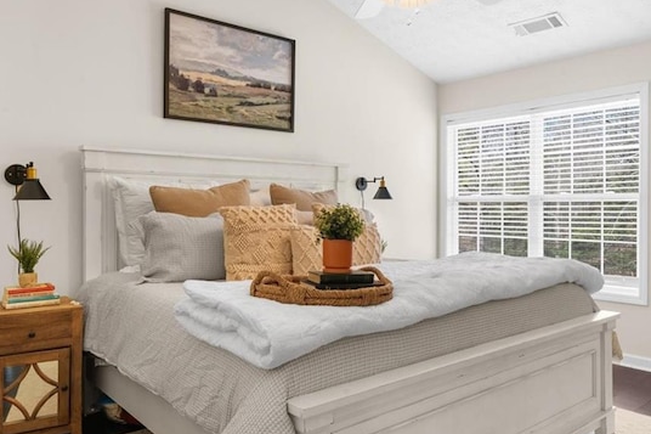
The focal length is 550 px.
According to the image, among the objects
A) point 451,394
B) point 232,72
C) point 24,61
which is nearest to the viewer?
point 451,394

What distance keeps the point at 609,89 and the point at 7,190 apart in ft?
12.8

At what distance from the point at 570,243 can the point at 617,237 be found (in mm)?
357

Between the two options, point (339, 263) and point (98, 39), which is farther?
point (98, 39)

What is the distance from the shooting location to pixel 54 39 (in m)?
2.99

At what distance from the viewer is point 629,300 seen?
3789 mm

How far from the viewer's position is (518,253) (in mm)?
4521

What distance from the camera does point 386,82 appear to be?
4.60 metres

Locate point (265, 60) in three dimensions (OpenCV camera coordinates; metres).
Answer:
(-0.41, -1.08, 3.80)

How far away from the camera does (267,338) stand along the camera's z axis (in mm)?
1388

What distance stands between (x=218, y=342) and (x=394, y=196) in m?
3.24

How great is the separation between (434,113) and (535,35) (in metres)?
1.26

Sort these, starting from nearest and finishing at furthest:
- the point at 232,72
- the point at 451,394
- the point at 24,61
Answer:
the point at 451,394, the point at 24,61, the point at 232,72

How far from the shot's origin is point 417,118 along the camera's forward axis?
4.86 meters

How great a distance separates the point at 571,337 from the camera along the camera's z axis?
229cm

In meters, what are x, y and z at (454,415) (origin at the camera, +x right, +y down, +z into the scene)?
(0.43, 0.65, 1.79)

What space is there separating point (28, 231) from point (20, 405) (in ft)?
3.00

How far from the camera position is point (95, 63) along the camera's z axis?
10.3ft

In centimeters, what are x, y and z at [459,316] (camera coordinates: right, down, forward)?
(46, 34, 187)

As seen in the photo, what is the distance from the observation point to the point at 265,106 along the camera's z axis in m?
3.81

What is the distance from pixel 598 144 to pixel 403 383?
3195 millimetres

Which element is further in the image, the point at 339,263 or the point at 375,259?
the point at 375,259

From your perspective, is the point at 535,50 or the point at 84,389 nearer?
the point at 84,389
